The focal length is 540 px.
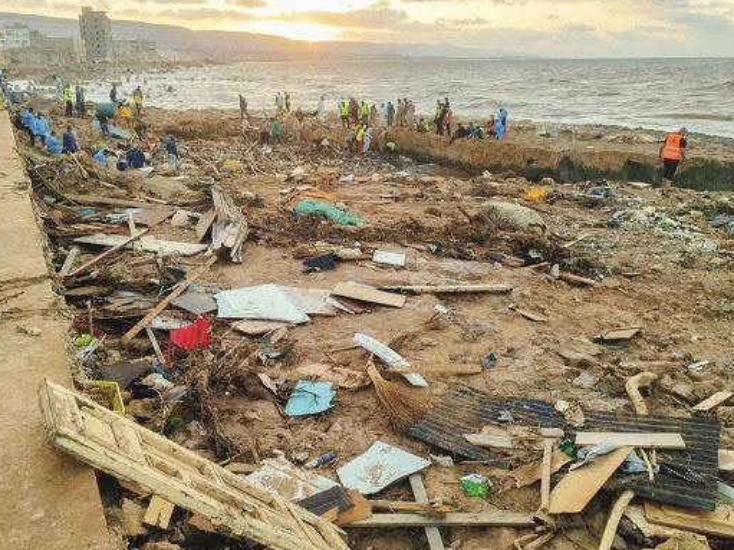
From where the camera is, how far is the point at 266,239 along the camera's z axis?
966cm

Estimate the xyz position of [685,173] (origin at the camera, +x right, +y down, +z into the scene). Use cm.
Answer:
(939, -302, 1674)

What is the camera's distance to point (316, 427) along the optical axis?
4919mm

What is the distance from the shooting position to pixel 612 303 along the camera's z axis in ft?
27.1

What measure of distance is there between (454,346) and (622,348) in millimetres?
2092

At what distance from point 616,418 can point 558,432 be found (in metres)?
0.59

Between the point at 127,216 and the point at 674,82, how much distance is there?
64003 millimetres

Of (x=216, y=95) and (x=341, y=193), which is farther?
(x=216, y=95)

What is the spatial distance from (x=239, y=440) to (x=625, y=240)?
30.3 ft

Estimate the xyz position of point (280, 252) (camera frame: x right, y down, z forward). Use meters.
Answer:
(-1.50, -0.40, 9.28)

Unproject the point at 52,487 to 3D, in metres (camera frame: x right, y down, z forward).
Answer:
(-1.53, 1.03, 2.52)

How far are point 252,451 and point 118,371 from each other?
1.52 m

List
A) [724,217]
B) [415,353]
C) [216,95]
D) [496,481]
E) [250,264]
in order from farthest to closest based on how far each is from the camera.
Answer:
1. [216,95]
2. [724,217]
3. [250,264]
4. [415,353]
5. [496,481]

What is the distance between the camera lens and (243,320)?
6.67 metres

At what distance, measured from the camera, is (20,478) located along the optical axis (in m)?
2.56

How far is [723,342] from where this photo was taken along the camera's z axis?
7123 millimetres

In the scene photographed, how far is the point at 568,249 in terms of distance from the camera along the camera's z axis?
1022 cm

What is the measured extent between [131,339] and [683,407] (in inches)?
224

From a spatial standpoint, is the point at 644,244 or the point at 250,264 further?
the point at 644,244

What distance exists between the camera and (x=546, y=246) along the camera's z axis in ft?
32.3

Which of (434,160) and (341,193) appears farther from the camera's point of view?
(434,160)

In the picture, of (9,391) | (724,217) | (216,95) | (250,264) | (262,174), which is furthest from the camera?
(216,95)

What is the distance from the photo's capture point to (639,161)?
676 inches
